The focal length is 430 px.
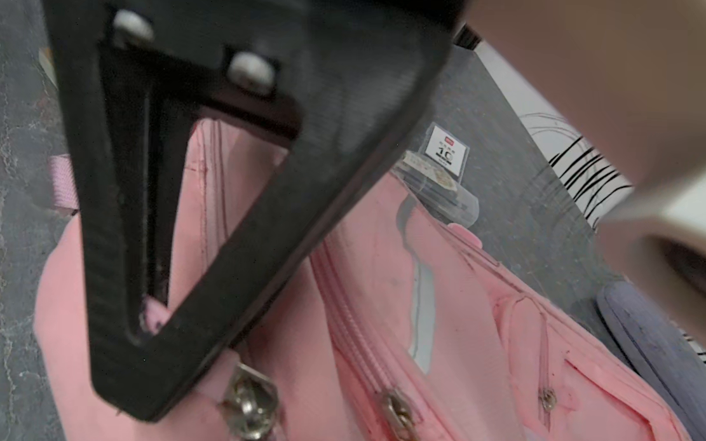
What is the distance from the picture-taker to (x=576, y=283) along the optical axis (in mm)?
537

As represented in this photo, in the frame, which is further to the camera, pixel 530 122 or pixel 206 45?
pixel 530 122

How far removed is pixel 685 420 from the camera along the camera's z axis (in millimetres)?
461

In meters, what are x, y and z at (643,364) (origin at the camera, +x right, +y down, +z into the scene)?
(0.278, 0.135, 0.482)

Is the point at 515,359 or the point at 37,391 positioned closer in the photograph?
the point at 37,391

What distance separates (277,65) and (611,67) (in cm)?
5.4

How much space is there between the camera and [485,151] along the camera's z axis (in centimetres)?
61.7

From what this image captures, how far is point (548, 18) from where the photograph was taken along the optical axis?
3.26 inches

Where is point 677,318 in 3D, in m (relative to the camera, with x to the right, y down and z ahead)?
(0.056, 0.017, 0.089)

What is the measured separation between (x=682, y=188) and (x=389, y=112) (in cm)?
4.6

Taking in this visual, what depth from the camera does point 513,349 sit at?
13.13 inches

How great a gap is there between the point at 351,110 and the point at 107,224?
0.151 ft

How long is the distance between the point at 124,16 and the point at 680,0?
7.5 cm

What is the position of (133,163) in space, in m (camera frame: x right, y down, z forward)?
(-0.040, -0.010, 0.073)

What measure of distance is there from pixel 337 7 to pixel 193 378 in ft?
0.202

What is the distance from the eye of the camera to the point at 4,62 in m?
0.293

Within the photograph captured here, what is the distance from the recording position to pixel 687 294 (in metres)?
0.085

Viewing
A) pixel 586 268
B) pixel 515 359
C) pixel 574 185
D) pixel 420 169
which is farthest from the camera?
pixel 574 185

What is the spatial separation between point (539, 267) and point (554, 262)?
0.034m

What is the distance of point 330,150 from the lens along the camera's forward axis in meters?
0.061

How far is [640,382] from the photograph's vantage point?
0.383 metres

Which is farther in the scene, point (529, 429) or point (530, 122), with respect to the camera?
point (530, 122)

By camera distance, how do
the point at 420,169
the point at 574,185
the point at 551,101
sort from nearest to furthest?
1. the point at 551,101
2. the point at 420,169
3. the point at 574,185
